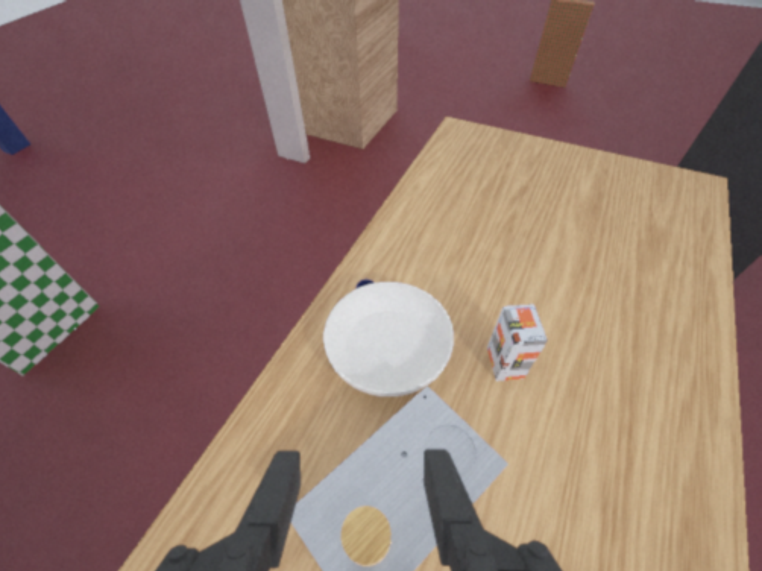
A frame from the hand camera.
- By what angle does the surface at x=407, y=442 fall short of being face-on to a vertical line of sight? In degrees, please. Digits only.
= 0
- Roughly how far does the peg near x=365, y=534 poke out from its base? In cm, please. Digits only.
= 2.1
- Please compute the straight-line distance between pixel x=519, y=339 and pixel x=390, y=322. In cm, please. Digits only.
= 18.7
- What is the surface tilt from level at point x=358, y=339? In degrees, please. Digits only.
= 0
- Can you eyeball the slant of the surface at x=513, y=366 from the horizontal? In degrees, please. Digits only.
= 90
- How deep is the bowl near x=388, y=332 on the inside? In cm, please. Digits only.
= 3.6
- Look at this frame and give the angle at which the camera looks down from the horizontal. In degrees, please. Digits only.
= 51
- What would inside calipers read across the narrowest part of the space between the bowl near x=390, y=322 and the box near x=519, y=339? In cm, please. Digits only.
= 5.2
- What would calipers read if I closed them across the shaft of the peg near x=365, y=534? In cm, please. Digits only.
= 4.3
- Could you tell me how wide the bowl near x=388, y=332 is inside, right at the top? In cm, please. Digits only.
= 16.3
